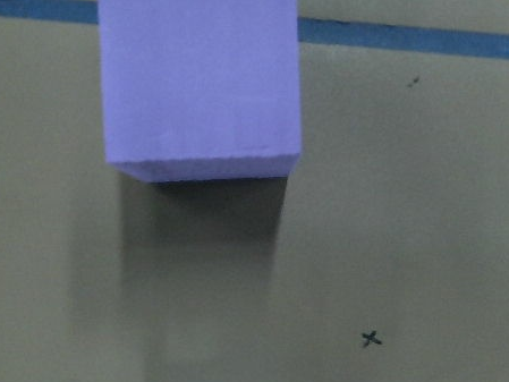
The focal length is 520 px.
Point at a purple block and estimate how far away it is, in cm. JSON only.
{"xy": [200, 53], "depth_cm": 15.8}
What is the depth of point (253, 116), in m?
0.158
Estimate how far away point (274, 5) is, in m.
0.158
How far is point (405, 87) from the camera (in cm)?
21.7
